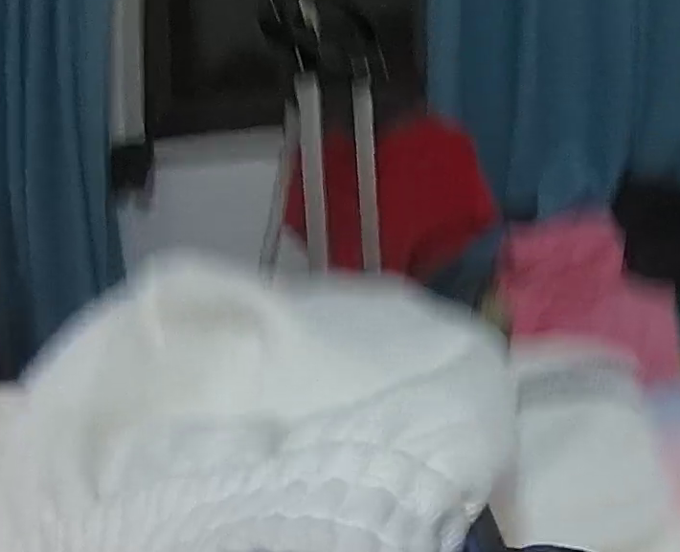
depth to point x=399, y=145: 123 centimeters
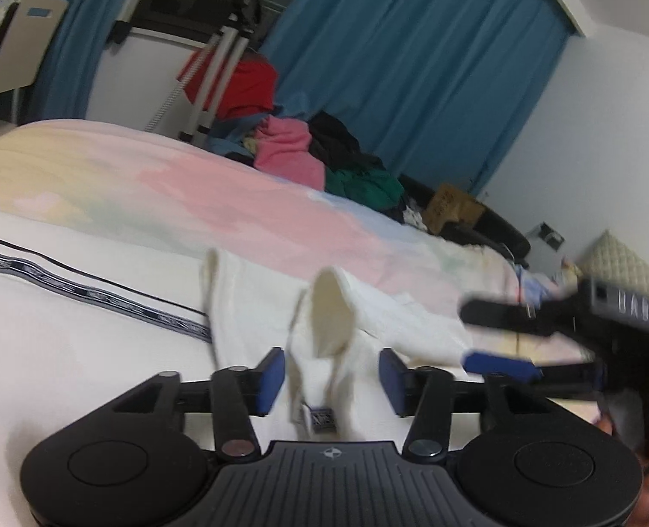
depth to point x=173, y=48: 117 centimeters
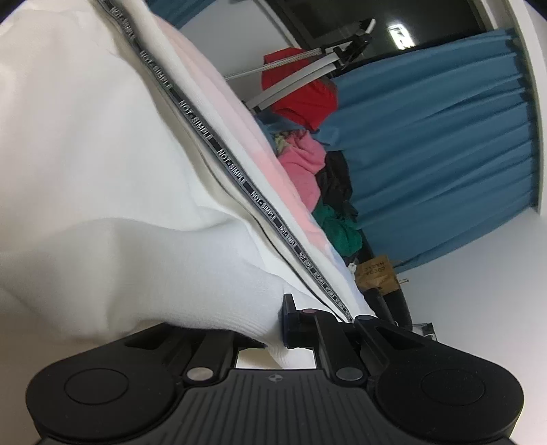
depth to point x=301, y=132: 122 centimeters
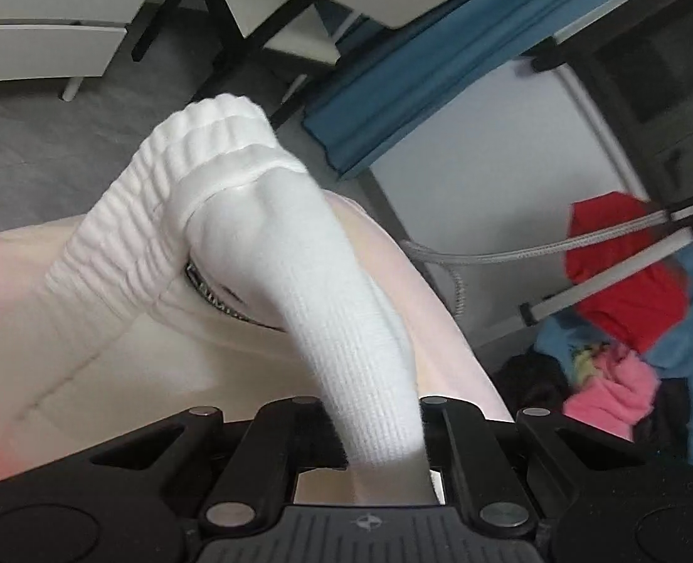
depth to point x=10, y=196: 82 centimeters
